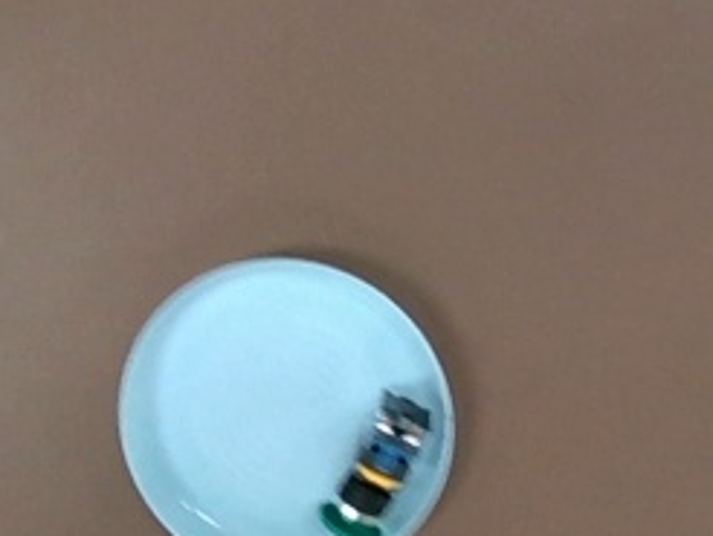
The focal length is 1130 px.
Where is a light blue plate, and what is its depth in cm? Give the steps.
Pixel: (259, 375)
Edge pixels: (174, 533), (398, 310)
Apparent size = √((398 − 174)² + (533 − 310)²) = 316 px
True size ≈ 18.2 cm
Distance from the camera = focal length × true size ÷ apparent size = 1130 × 18.2 ÷ 316 = 65.1 cm
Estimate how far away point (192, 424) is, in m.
0.639
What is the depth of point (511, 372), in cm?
62.1
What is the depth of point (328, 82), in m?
0.611
